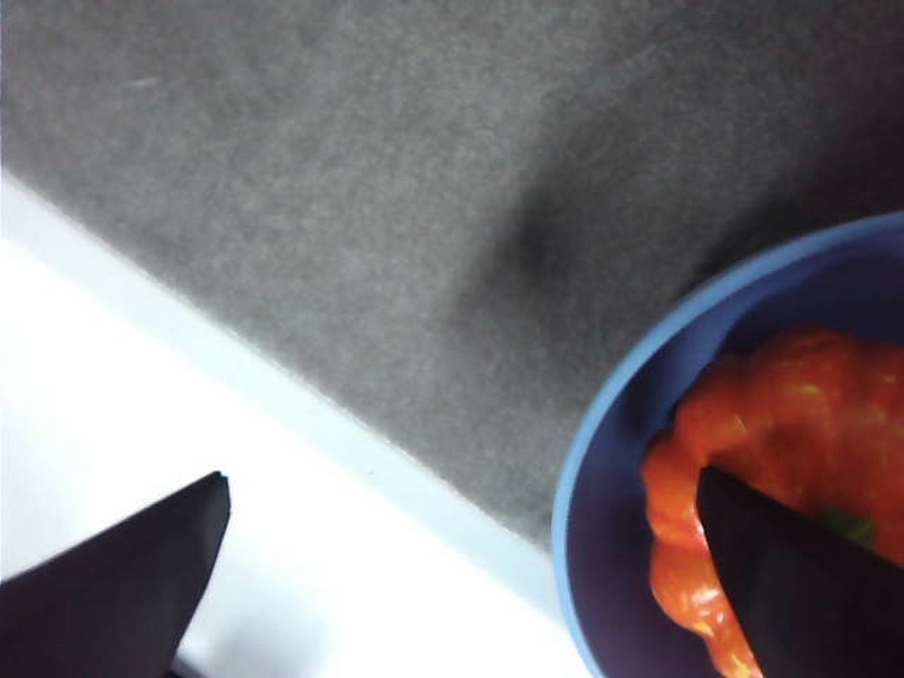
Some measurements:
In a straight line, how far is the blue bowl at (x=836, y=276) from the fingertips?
10 cm

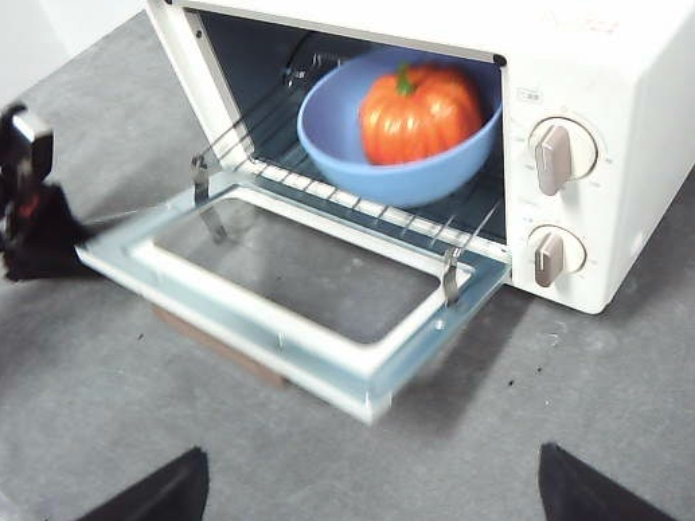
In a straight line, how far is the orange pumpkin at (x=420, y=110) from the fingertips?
30 cm

